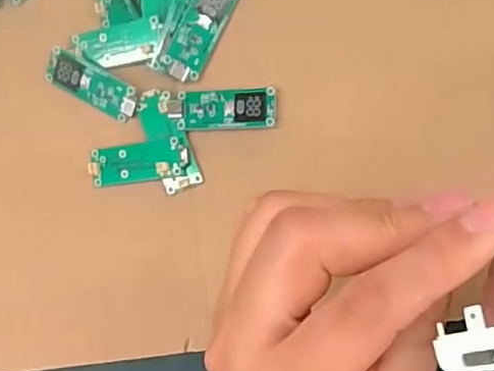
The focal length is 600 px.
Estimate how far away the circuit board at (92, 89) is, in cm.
30.1
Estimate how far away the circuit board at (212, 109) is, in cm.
29.0
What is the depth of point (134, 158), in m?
0.294
